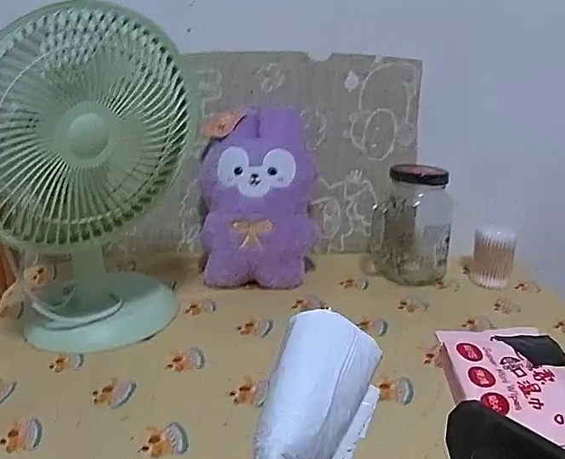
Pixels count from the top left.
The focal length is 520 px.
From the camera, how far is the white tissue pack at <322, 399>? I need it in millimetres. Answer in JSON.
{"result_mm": 122}
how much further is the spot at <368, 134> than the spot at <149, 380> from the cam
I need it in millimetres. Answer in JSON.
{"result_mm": 278}
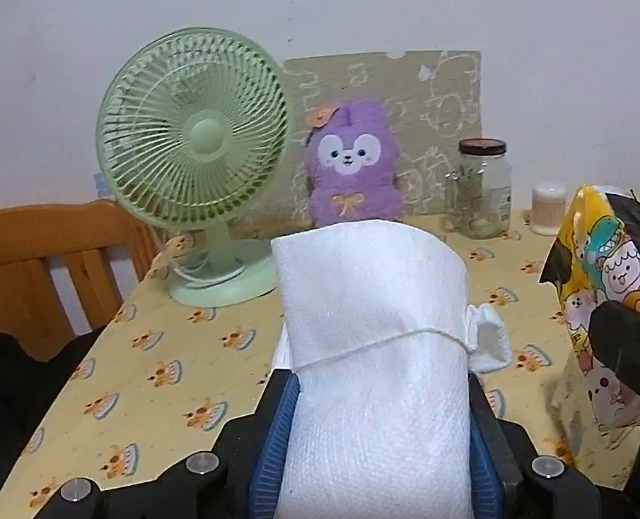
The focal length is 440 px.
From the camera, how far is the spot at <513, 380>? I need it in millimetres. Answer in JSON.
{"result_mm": 344}
